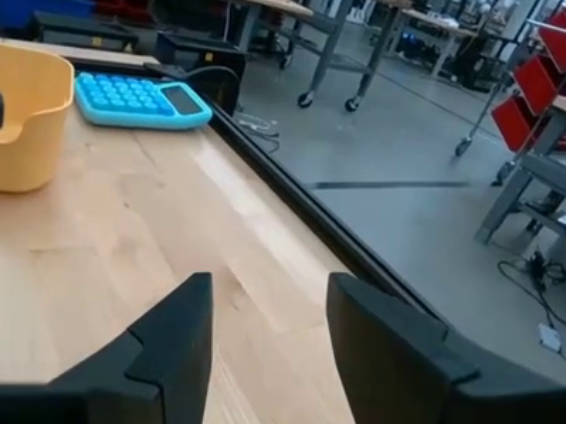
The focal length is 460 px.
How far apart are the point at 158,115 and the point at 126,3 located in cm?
308.5

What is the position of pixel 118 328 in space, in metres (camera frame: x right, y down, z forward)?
(-0.102, 0.072, 0.272)

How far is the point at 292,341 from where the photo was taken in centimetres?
31.7

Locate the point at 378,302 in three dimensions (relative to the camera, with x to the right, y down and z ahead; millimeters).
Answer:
(17, 17, 89)

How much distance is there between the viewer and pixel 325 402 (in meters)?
0.282

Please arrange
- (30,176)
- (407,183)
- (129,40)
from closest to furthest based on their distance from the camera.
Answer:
(30,176), (129,40), (407,183)

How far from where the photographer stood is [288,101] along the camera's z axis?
12.817 ft

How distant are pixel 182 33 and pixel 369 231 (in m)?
1.563

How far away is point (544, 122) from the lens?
10.873ft

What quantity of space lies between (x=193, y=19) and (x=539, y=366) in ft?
9.332

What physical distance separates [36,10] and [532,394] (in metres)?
2.711

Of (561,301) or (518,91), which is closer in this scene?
(561,301)

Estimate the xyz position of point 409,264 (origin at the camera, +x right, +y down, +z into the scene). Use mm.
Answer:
(588, 249, 2259)

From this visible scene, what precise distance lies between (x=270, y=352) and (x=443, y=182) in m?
3.289

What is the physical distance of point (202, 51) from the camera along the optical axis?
7.700 feet

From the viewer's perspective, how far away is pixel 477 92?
5.892 metres

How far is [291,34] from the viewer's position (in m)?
4.203

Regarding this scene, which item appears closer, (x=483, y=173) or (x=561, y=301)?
(x=561, y=301)

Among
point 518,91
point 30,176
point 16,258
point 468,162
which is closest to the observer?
point 16,258

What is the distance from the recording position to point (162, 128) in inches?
21.10

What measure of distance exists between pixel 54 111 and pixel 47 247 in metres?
0.101

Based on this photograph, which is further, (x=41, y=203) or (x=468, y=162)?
(x=468, y=162)

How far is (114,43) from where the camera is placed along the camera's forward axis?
2.107 meters
